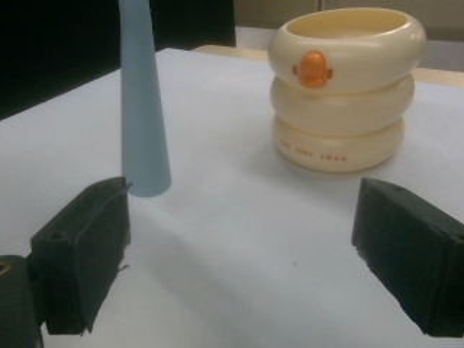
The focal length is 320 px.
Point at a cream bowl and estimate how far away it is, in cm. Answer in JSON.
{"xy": [347, 50], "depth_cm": 18.4}
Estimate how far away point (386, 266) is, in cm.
8.5
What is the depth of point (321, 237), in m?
0.199
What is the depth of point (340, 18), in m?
0.252
